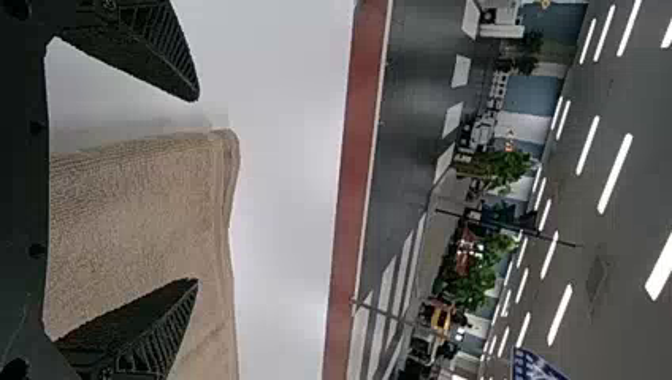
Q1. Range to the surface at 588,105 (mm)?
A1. 8211

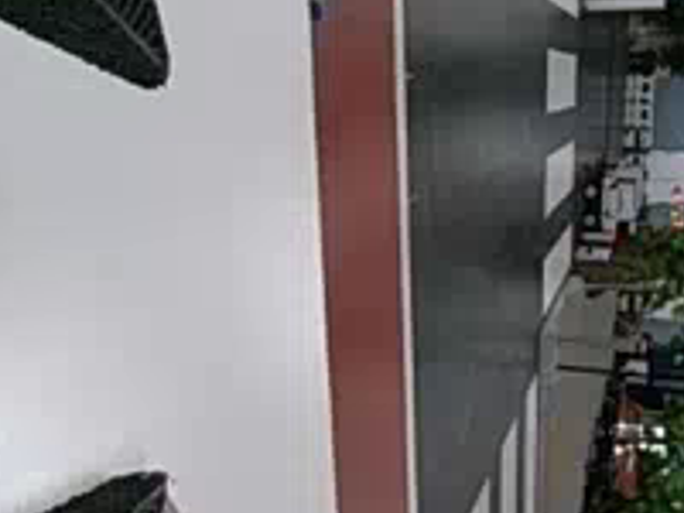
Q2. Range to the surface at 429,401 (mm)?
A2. 3783

